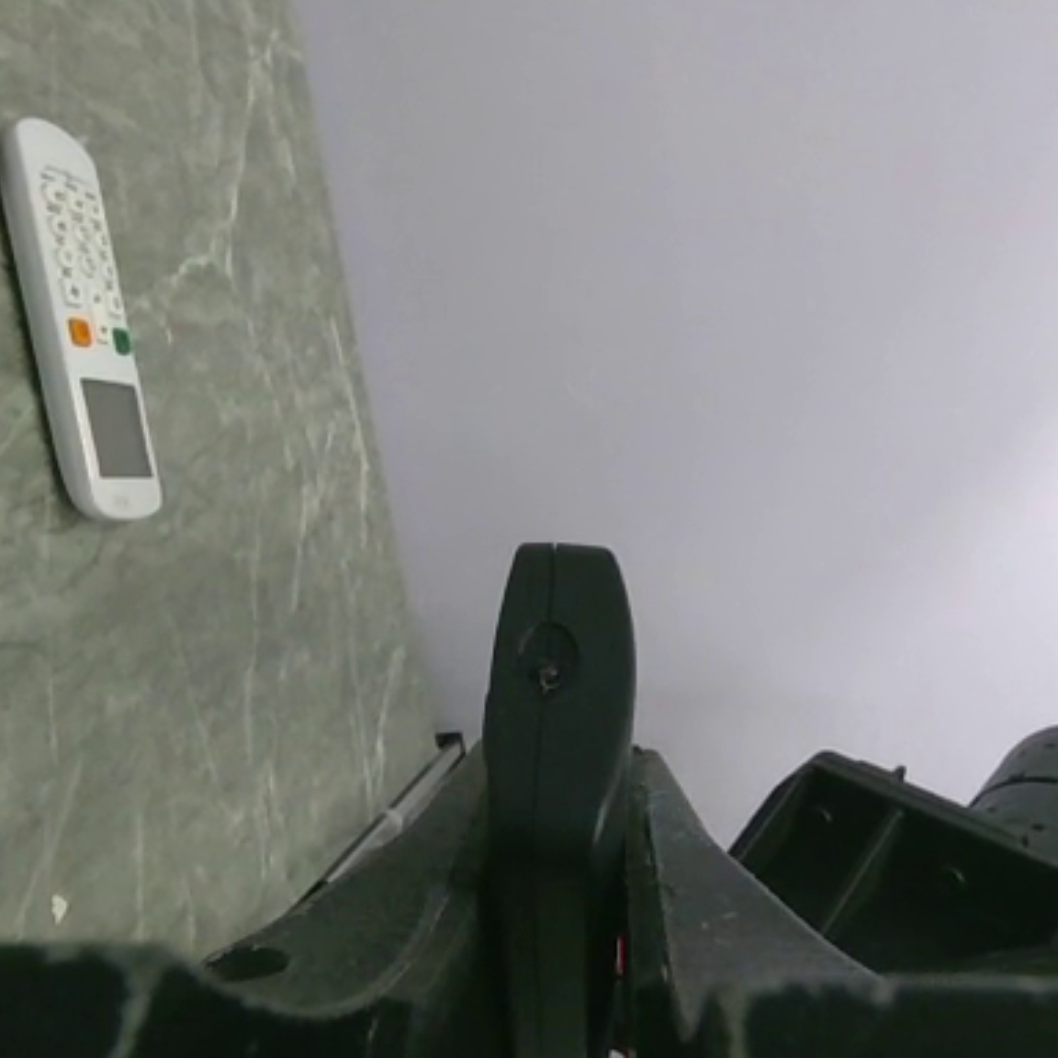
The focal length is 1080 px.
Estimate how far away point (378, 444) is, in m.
0.788
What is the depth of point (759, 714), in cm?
80.5
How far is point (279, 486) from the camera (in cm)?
58.8
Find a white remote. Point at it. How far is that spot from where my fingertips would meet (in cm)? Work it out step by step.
Where the fingertips would meet: pixel (578, 766), depth ≈ 14.9 cm
White remote: pixel (48, 177), depth ≈ 38.2 cm
Forward = object depth - fingertip depth = 38.2 - 14.9 = 23.3 cm
Right of the fingertips ≈ -19.9 cm
Down from the fingertips ≈ -18.2 cm
Straight-line distance = sqrt(forward^2 + right^2 + down^2) = sqrt(23.3^2 + (-19.9)^2 + (-18.2)^2) = 35.6 cm
